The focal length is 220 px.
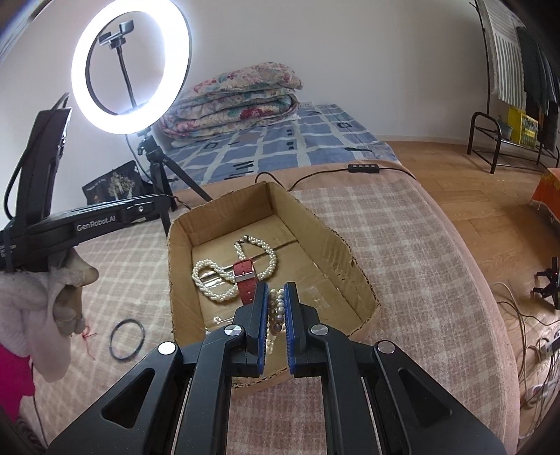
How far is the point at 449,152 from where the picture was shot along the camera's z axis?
1.132 meters

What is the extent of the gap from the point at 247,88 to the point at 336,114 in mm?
468

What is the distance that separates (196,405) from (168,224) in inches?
14.60

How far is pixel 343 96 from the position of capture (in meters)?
1.208

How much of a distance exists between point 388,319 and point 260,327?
0.169 m

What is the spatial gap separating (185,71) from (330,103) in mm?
1333

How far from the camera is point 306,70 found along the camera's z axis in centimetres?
111.1

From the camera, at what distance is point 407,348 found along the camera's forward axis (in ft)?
0.519

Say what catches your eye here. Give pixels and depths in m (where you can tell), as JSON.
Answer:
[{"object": "ring light", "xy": [131, 67]}, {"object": "red strap", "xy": [245, 280], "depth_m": 0.196}, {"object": "white pearl necklace", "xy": [217, 277]}, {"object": "pearl bead strand", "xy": [277, 308]}, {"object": "shallow cardboard box", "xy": [313, 220], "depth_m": 0.244}, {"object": "black ring", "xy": [127, 338]}]

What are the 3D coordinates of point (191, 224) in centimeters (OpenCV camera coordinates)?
(-13.2, -1.3, 31.8)

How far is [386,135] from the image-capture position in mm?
1356

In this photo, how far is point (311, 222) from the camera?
250mm

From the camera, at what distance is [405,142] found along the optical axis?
132.6cm

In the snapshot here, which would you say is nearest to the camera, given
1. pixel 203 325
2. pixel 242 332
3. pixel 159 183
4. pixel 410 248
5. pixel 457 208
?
pixel 242 332

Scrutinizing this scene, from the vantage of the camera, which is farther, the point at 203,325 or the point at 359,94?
the point at 359,94

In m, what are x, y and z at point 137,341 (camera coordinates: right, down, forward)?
(-0.186, 0.145, 0.217)

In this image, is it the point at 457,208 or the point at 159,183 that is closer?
the point at 159,183

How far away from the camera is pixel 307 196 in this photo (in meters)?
0.383
